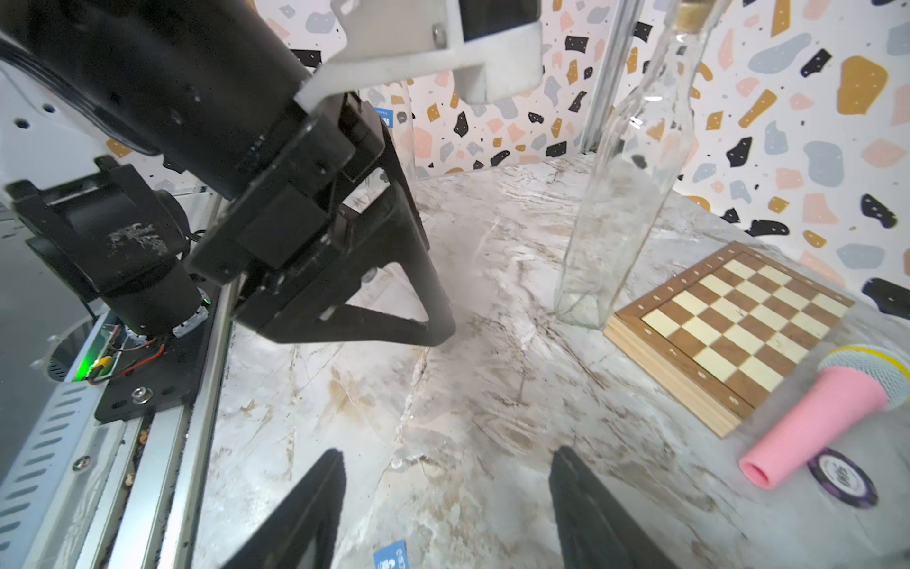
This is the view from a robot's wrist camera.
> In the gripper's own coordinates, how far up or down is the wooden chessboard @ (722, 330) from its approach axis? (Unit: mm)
Down 86 millimeters.
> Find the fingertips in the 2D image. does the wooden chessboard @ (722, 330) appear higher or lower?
Higher.
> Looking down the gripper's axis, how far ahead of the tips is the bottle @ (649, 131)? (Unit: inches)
7 inches.
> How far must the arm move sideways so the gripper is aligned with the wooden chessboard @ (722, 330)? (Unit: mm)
Right 259 millimeters.
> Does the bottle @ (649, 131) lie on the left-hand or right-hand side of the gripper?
Right.
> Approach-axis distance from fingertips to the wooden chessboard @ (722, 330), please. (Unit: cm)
19 centimeters.
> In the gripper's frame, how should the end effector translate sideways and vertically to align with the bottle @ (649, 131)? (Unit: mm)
Right 141 millimeters and up 77 millimeters.
